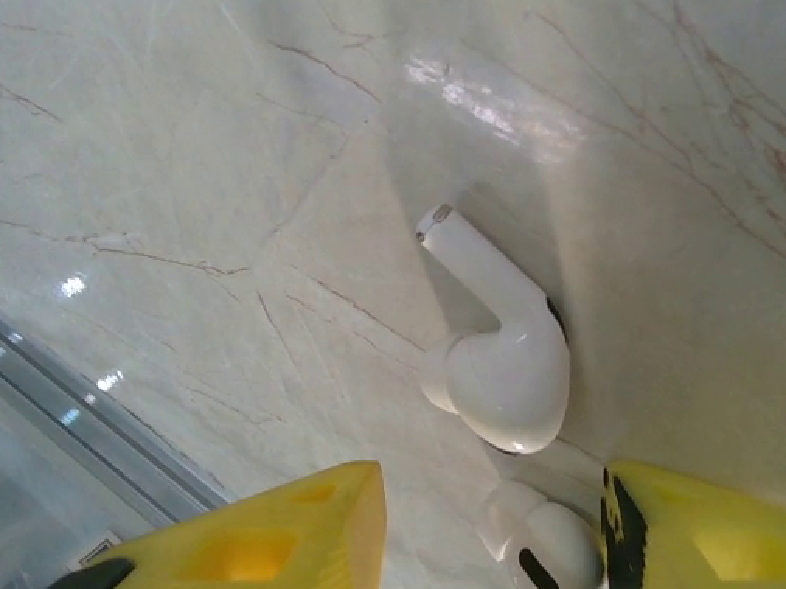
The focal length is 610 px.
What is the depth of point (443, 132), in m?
0.077
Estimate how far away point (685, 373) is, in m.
0.076
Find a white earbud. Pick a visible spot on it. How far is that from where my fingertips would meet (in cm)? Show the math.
Where the fingertips would meet: at (493, 493), depth: about 9.3 cm
White earbud: at (547, 549), depth: about 9.2 cm
Forward = object depth - fingertip depth = 9.2 - 9.3 = -0.1 cm
Right of the fingertips: about 0.8 cm
Down from the fingertips: about 0.8 cm
Straight-line distance = sqrt(forward^2 + right^2 + down^2) = sqrt((-0.1)^2 + 0.8^2 + 0.8^2) = 1.1 cm
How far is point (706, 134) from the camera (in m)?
0.061
